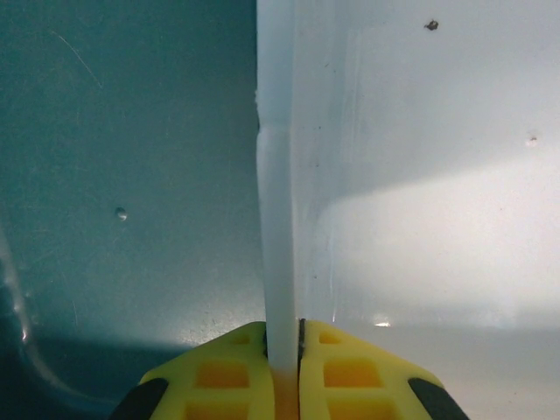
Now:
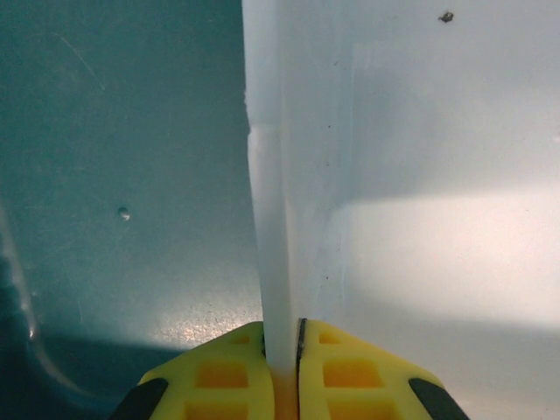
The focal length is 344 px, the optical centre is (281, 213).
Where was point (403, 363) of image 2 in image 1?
on the gripper
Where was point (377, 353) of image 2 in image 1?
on the gripper
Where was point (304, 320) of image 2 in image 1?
on the gripper
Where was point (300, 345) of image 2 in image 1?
on the gripper
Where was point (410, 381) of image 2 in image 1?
on the gripper
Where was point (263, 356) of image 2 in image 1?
on the gripper
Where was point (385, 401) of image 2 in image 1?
on the gripper
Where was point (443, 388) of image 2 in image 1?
on the gripper
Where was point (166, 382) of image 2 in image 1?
on the gripper
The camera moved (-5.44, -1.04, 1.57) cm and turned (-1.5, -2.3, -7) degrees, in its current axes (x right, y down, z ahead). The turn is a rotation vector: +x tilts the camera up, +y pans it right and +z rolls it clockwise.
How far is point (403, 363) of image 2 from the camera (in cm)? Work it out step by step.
Match in image 1: it moves with the camera, so can't triangulate
Depth ≈ 6.7 cm
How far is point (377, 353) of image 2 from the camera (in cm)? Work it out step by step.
Match in image 1: it moves with the camera, so can't triangulate
Depth ≈ 7.1 cm
